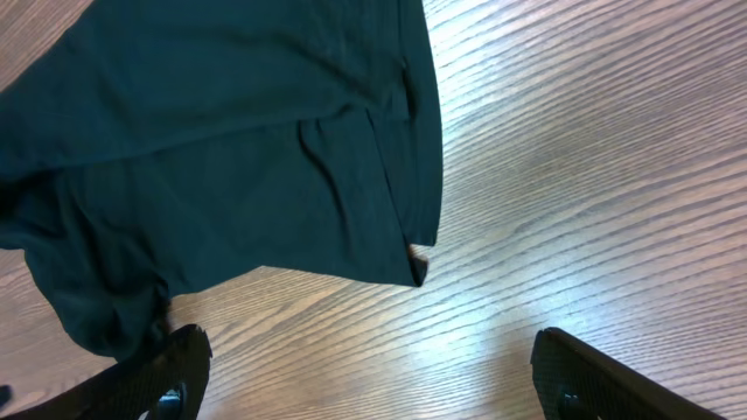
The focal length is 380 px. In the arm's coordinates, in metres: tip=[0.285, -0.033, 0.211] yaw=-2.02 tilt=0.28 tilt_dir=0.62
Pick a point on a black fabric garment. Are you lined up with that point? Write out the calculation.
Black fabric garment: pixel (222, 123)
Where the gripper would land: (441, 174)
Error right in the picture ≈ -0.194 m
Error up in the picture ≈ 0.035 m
Picture right, in the arm's axes = (cos(yaw), sin(yaw)) = (cos(-2.02), sin(-2.02)) = (-0.434, -0.901)
Picture up, in the arm's axes = (-sin(yaw), cos(yaw)) = (0.901, -0.434)
Move = error right × picture right + error up × picture up = -0.194 × (-0.434, -0.901) + 0.035 × (0.901, -0.434) = (0.116, 0.160) m
Target = tip + move = (0.285, -0.033) + (0.116, 0.160) = (0.401, 0.127) m
Length of the move = √(0.116² + 0.160²) = 0.198 m
Lined up (within 0.02 m)? 0.198 ≥ 0.02, so no
